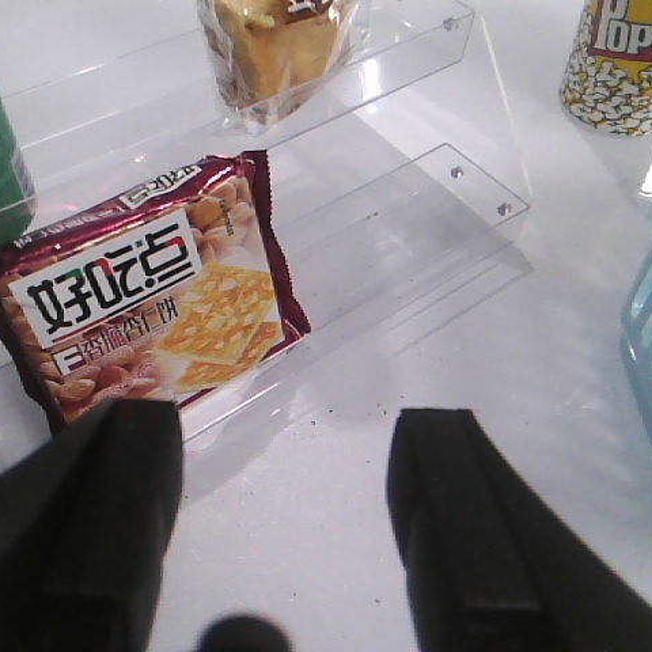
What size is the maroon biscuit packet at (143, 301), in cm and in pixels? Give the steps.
Actual size ~ 13.6 cm
Edges: (14, 359), (276, 243)
Size in the image = sqrt((276 - 14)**2 + (359 - 243)**2) = 287 px
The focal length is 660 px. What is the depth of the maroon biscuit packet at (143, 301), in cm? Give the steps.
Distance from the camera = focal length * actual size / size in the image = 660 * 13.6 / 287 = 31.3 cm
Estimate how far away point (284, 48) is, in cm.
33.2
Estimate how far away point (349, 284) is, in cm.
43.2
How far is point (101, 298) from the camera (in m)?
0.292
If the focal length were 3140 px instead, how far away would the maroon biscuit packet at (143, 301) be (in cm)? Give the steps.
Distance from the camera = focal length * actual size / size in the image = 3140 * 13.6 / 287 = 148.8 cm
